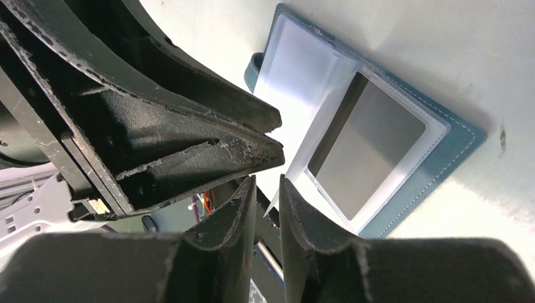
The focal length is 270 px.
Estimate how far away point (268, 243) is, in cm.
30.3
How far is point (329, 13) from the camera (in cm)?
17.3
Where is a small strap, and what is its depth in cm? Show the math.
Pixel: (257, 59)
Edges: (248, 86), (257, 52)
Apparent span = √((257 − 248)² + (86 − 52)²) = 35 px
Actual span ≈ 2.9 cm
Depth = focal length × actual span / apparent span = 270 × 2.9 / 35 = 22.4 cm
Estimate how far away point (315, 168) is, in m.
0.21
